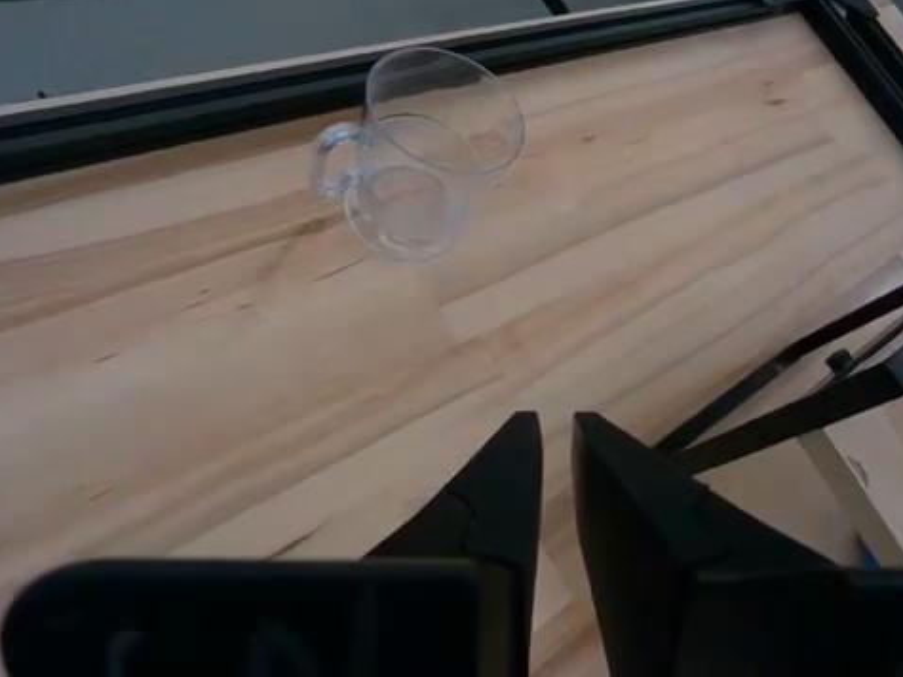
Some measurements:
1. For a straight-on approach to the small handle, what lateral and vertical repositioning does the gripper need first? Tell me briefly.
That's 7.8 centimetres left and 4.9 centimetres up.
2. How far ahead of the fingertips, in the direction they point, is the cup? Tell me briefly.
Estimated 26.0 centimetres.
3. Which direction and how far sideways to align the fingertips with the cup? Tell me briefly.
4.7 centimetres left, approximately.
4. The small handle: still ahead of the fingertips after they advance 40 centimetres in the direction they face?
No
